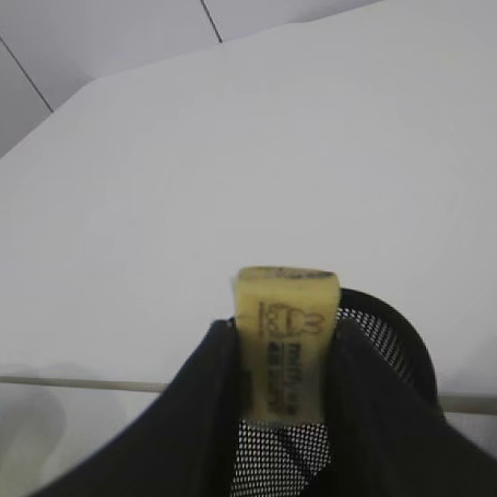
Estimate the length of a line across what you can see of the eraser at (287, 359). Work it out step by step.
Actual span ≈ 3.3 cm
Edge pixels: (287, 268), (287, 425)
Span in the image = 425 - 268 = 157 px
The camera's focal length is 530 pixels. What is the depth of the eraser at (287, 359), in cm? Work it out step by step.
Distance from the camera = focal length * actual span / span in the image = 530 * 3.3 / 157 = 11.1 cm
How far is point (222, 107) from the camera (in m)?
0.637
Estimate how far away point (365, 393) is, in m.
0.085
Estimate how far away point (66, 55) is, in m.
0.950
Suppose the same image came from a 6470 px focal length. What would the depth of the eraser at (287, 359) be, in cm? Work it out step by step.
Distance from the camera = focal length * actual span / span in the image = 6470 * 3.3 / 157 = 136.0 cm
